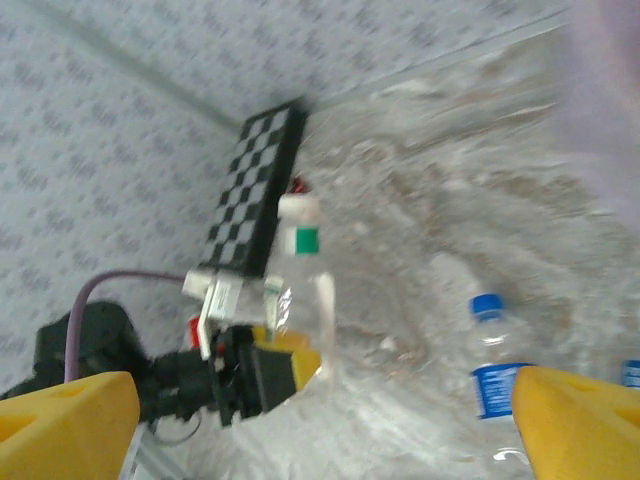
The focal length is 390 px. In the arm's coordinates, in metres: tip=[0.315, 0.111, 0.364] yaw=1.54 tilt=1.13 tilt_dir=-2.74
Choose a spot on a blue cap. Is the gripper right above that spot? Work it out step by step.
Blue cap: at (490, 304)
Spot straight below the gripper: (611, 437)
Gap right in the picture ~ -0.057 m
Gap up in the picture ~ 0.118 m
Picture right, in the arm's axes = (cos(yaw), sin(yaw)) = (cos(1.54), sin(1.54)) = (0.031, 1.000)
Picture up, in the arm's axes = (-sin(yaw), cos(yaw)) = (-1.000, 0.031)
Move = gap right * picture right + gap up * picture up = -0.057 * (0.031, 1.000) + 0.118 * (-1.000, 0.031) = (-0.120, -0.053) m
New position = tip + move = (0.315, 0.111) + (-0.120, -0.053) = (0.195, 0.058) m
Distance to move = sqrt((-0.120)**2 + (-0.053)**2) = 0.131 m
Lined up (within 0.02 m)? 0.131 >= 0.02, so no
